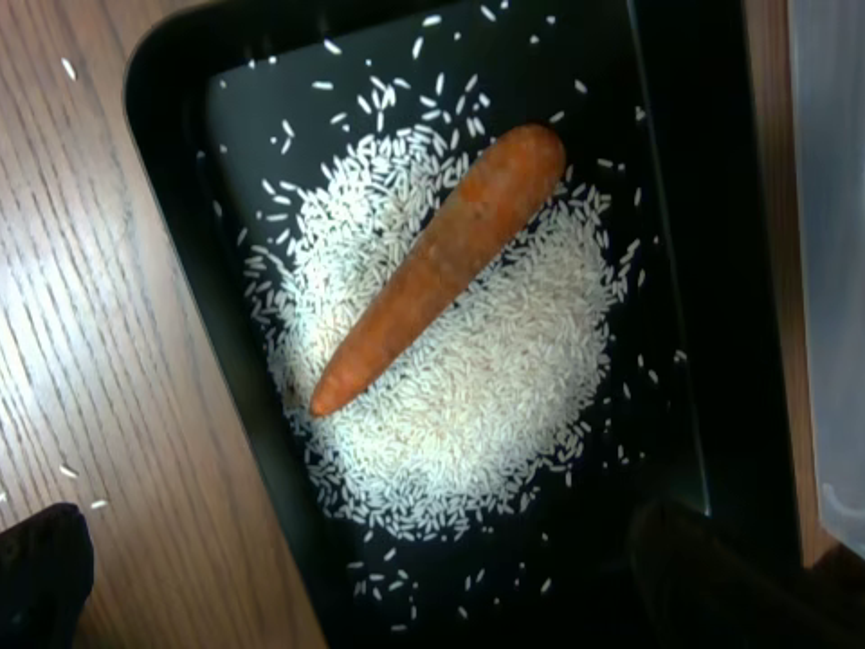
Measure the width of the carrot at [503, 190] from the image.
2.2 centimetres
In this image, which is closer: the black tray at [703, 420] or the carrot at [503, 190]?
(A) the black tray
(B) the carrot
(B) the carrot
The carrot at [503, 190] — how long is it?
(A) 43.5 centimetres
(B) 12.8 centimetres
(C) 19.2 centimetres
(D) 28.9 centimetres
(B) 12.8 centimetres
